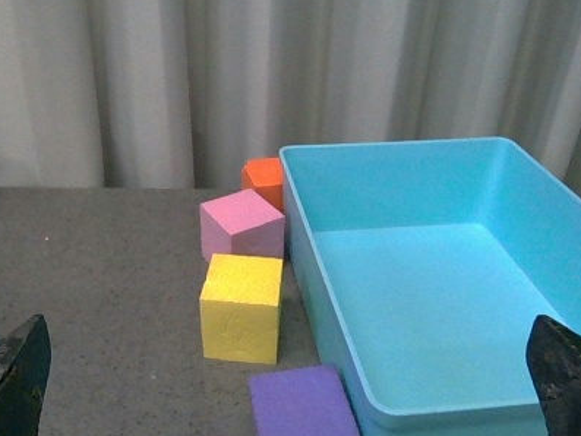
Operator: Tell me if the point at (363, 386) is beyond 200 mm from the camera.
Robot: yes
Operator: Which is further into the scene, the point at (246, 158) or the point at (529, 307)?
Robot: Farther: the point at (246, 158)
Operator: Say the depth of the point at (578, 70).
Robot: It's 668 mm away.
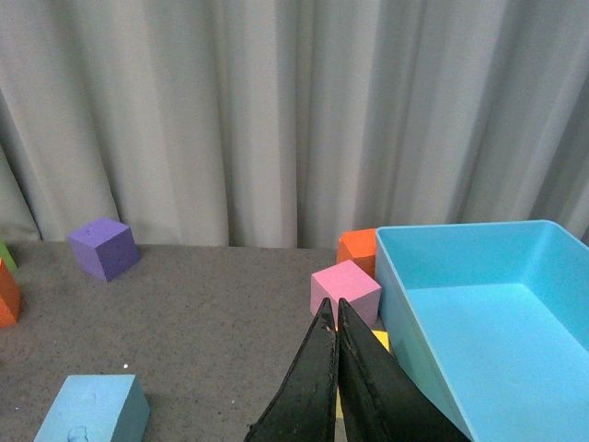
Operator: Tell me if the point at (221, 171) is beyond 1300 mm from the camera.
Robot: no
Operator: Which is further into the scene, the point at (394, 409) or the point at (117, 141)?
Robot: Farther: the point at (117, 141)
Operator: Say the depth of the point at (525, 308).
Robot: It's 474 mm away.
